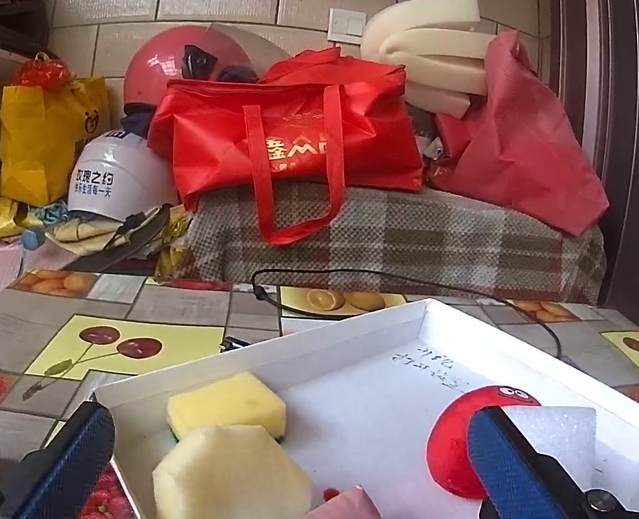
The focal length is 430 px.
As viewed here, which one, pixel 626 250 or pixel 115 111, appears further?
pixel 115 111

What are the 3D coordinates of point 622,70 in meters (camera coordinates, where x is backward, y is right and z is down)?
(-0.630, 0.606, -0.386)

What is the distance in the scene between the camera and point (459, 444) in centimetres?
18.6

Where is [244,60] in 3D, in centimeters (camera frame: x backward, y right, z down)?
(-70.3, -12.9, -36.1)

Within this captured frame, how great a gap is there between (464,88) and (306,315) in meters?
0.518

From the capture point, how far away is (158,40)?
2.107ft

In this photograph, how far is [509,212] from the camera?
0.631 metres

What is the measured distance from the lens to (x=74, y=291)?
416 mm

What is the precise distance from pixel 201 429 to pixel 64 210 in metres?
0.657

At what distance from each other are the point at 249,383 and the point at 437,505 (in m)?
0.125

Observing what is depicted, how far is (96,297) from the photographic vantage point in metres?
0.412

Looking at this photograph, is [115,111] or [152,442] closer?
[152,442]

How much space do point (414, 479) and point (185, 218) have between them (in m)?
0.534

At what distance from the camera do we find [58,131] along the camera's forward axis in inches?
24.00

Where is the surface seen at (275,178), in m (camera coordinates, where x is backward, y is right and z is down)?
(-0.571, -0.058, -0.111)

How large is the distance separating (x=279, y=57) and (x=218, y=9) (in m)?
0.242

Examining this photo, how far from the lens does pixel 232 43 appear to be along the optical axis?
27.31 inches

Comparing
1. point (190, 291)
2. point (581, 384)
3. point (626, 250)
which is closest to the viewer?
point (581, 384)

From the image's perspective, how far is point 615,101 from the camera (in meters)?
0.661

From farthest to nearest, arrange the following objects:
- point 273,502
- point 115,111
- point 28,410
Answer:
point 115,111 → point 28,410 → point 273,502

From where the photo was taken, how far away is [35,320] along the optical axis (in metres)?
0.341

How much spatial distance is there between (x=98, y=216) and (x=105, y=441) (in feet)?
2.116

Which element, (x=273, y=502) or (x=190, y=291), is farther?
(x=190, y=291)
